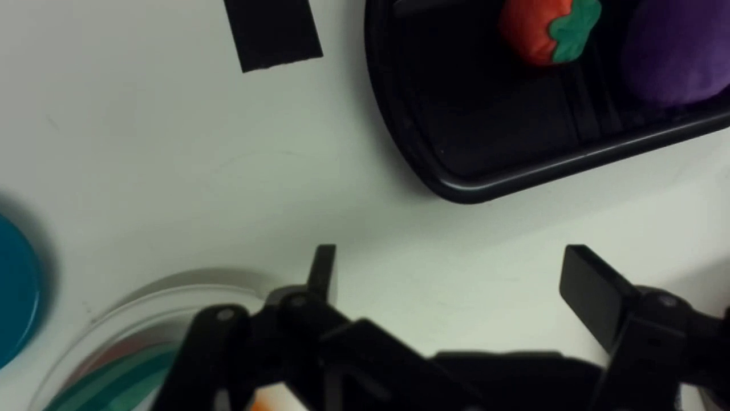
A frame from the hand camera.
straight-line distance the table seen at (170, 142) to the flat black strip seen at (276, 35) - 9.1 centimeters
point (209, 335) or the flat black strip seen at (276, 35) in front - Point (209, 335)
measured depth of the plate seen at (142, 308) - 22.8 centimeters
the purple fruit seen at (678, 57) depth from viewpoint - 23.9 centimeters
